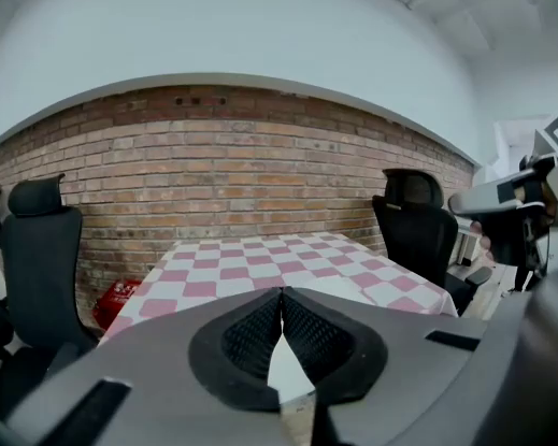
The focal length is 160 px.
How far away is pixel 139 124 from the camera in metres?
0.497

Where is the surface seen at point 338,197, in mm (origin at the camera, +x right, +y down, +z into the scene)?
(313, -134, 823)

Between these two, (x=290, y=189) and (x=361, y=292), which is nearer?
(x=361, y=292)

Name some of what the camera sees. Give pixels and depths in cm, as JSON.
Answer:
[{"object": "brick wall", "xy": [258, 145], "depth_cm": 65.8}]

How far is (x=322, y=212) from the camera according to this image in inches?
32.20

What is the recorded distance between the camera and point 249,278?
1.444ft

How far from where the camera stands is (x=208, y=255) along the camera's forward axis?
56.4 centimetres

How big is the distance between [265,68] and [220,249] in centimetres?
72.7

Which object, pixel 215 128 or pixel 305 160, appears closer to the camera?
pixel 215 128

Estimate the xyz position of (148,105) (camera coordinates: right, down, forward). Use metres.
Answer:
(-0.570, -0.494, 0.486)

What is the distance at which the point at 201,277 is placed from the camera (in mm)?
429

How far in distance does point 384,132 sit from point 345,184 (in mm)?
451

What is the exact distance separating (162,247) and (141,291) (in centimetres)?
37.9

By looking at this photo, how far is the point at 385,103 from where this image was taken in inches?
24.56

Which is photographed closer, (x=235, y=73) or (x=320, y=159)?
(x=235, y=73)

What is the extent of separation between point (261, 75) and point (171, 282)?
0.754 meters

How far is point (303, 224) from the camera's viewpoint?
806 mm

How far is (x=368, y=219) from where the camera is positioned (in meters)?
0.916
